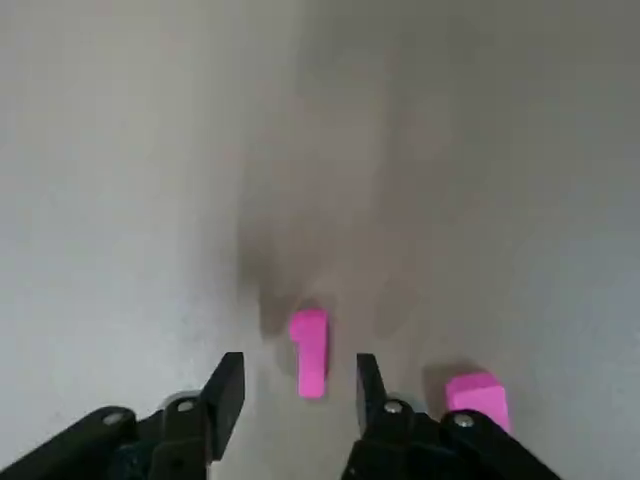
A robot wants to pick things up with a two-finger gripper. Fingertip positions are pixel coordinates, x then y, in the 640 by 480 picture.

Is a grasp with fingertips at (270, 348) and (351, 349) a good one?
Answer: Yes

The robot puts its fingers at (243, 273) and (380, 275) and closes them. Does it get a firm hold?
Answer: No

